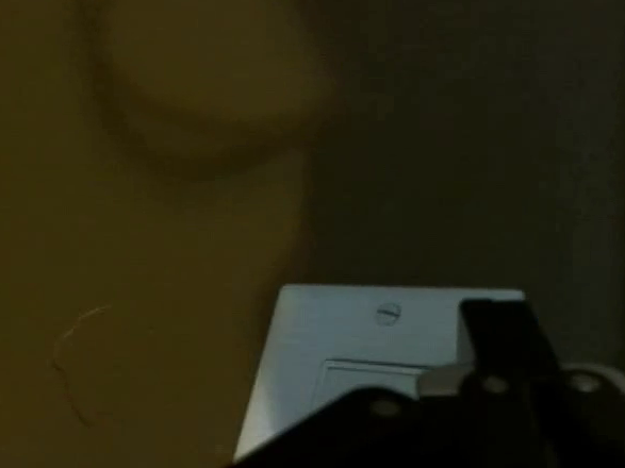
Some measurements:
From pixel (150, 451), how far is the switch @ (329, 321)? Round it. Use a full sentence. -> The direct distance between pixel (150, 451) and the switch @ (329, 321) works out to 6 centimetres.
